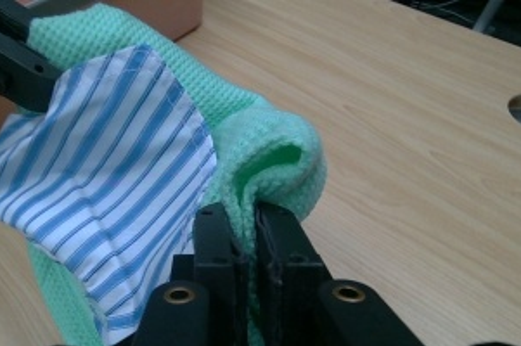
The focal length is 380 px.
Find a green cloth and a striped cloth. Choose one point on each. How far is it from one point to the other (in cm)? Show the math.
Green cloth: at (270, 168), depth ≈ 10.0 cm
Striped cloth: at (96, 172), depth ≈ 13.8 cm
Difference in the image plane ≈ 5.8 cm
Depth difference = 13.8 - 10.0 = 3.8 cm
Total distance = √(difference in the image plane² + depth difference²) = √(5.8² + 3.8²) = 6.9 cm
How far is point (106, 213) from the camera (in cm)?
13.2
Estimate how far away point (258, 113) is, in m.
0.118
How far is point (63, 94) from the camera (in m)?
0.128
